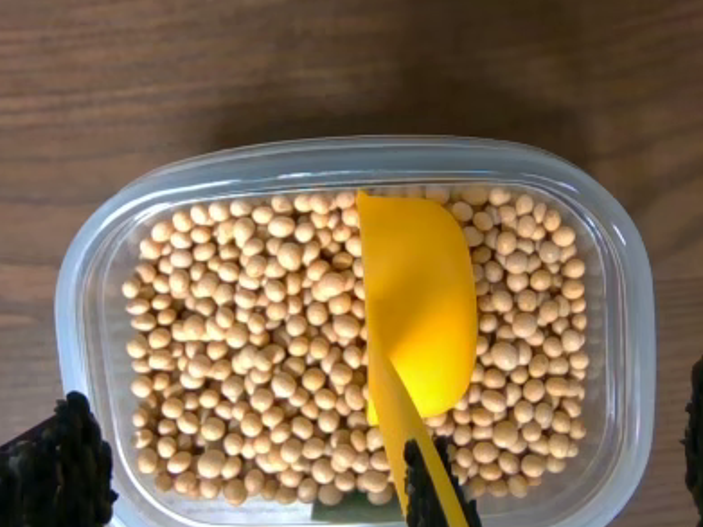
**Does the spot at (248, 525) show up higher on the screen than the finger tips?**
no

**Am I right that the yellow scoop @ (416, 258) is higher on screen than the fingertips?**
yes

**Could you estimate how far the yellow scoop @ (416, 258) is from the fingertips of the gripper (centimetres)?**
approx 6.4 cm

